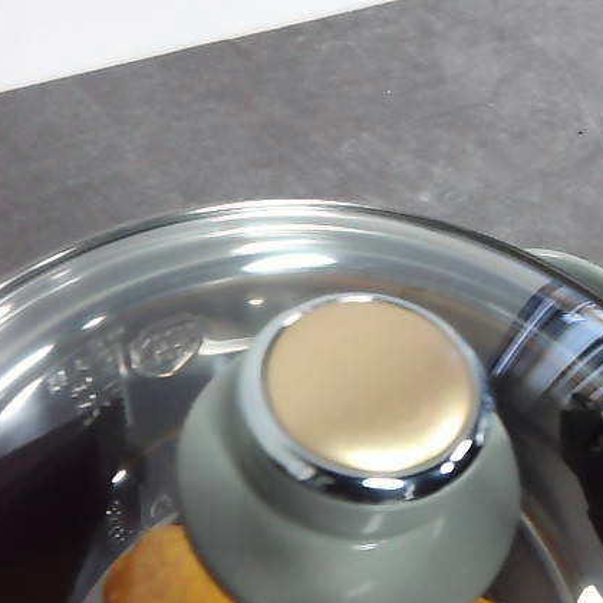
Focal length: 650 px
- Relative to the gripper, how far over to the left or right is the knob at (x=365, y=401) in mm?
- right by 4 mm
- I'd like to know the vertical offset, gripper frame, from my fingers' line to the knob at (x=365, y=401). [mm]
- up by 9 mm
